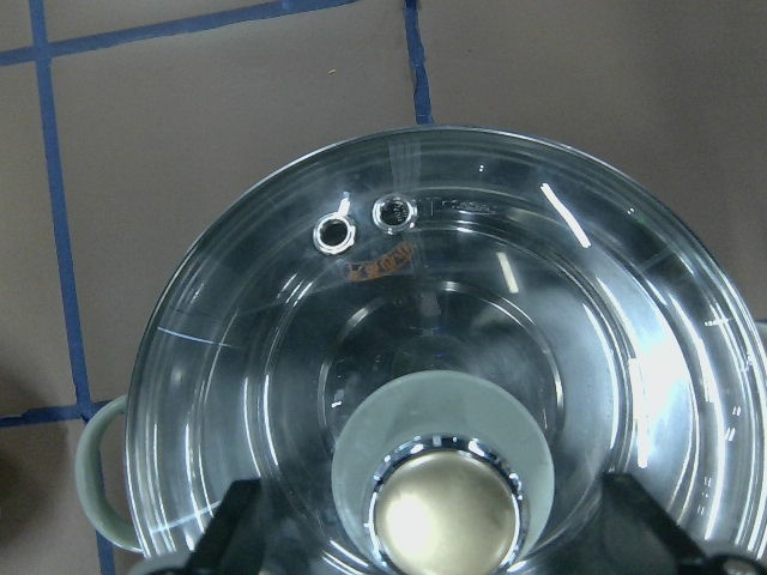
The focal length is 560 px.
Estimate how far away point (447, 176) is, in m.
0.217
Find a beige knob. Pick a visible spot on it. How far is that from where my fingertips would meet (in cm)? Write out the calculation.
Where the fingertips would meet: pixel (426, 488), depth ≈ 16.0 cm
Beige knob: pixel (446, 514), depth ≈ 14.6 cm
Forward = object depth − fingertip depth = 14.6 − 16.0 = -1.4 cm
Right of the fingertips ≈ 0.4 cm
Down from the fingertips ≈ 0.2 cm
Total distance = √(forward² + right² + down²) = √((-1.4)² + 0.4² + 0.2²) = 1.5 cm
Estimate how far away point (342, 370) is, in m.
0.297
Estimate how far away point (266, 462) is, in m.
0.273
